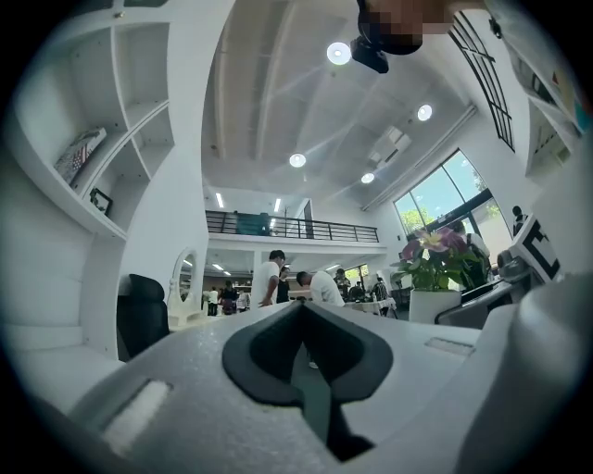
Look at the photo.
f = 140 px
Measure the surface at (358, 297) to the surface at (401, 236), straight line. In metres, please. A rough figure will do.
3.3
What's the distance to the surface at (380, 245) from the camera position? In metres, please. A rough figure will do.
5.0
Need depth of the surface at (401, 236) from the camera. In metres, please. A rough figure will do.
4.6
